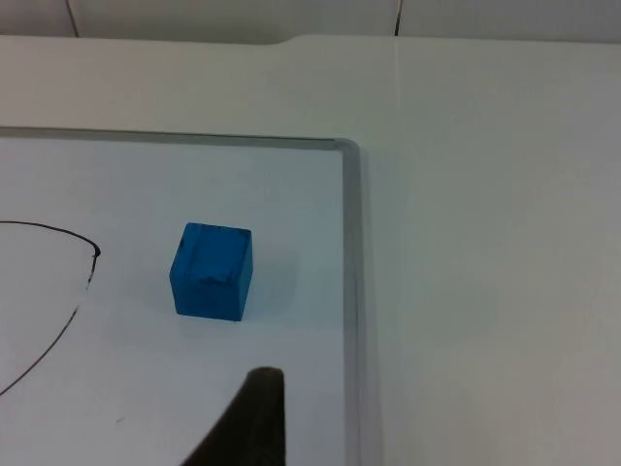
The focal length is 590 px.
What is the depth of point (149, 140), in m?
0.584
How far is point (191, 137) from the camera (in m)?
0.588
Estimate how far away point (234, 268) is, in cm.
41.4
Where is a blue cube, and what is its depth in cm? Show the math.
Location: (212, 273)
Opposite edges: (205, 318), (217, 225)
Size in the image = sqrt((217 - 205)**2 + (318 - 225)**2) = 94 px
Physical size ~ 7.0 cm
Distance from the camera = focal length * physical size / size in the image = 590 * 7.0 / 94 = 43.9 cm
